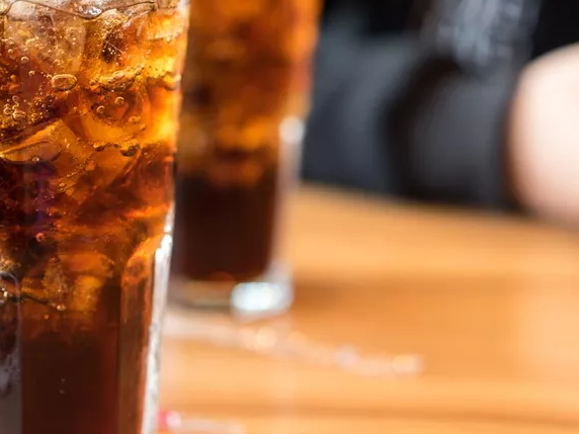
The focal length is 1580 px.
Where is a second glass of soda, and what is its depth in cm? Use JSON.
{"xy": [237, 90], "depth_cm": 60.2}
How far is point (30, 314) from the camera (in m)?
0.459
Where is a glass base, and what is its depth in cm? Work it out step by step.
Location: (238, 294)
Edges: (170, 295), (293, 293)
Apparent size = √((293 - 170)² + (295 - 293)²) = 123 px
Actual size ≈ 4.7 cm
Distance from the camera = focal length · actual size / apparent size = 1580 · 4.7 / 123 = 60.4 cm
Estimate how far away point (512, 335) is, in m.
0.572
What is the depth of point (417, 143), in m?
0.771
